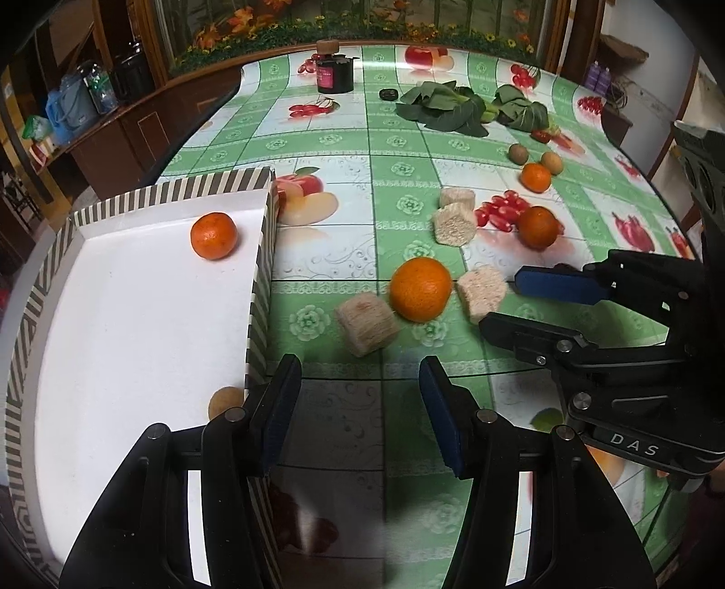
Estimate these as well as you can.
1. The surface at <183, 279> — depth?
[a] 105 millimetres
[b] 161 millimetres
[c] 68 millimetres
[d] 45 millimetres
b
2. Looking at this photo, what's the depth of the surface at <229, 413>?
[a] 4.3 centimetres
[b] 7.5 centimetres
b
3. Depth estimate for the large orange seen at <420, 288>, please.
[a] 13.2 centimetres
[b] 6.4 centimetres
a
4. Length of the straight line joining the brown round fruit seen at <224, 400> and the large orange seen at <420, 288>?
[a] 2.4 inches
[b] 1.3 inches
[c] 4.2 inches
c
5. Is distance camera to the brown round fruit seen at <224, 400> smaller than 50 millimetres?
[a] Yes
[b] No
b
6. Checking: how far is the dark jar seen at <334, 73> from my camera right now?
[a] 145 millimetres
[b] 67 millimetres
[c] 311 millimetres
c
